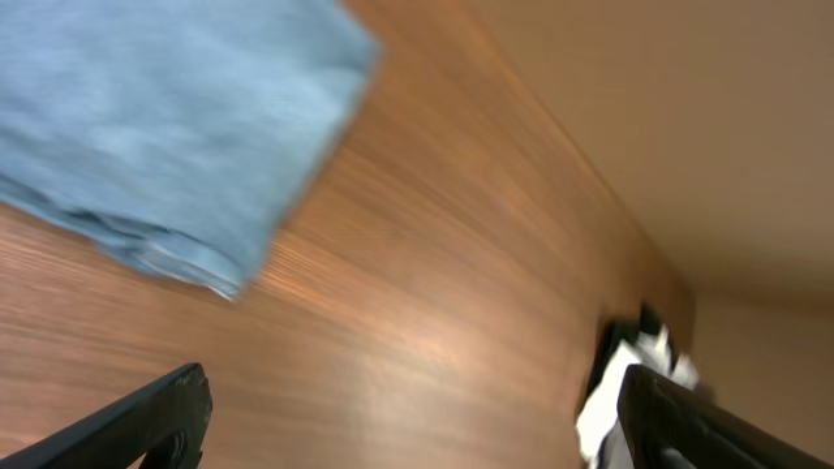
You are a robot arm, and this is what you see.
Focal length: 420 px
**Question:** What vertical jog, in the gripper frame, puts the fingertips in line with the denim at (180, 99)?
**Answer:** 4 centimeters up.

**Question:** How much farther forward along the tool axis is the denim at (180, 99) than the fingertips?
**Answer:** 18 centimeters forward.

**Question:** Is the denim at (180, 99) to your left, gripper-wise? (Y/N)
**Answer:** Y.

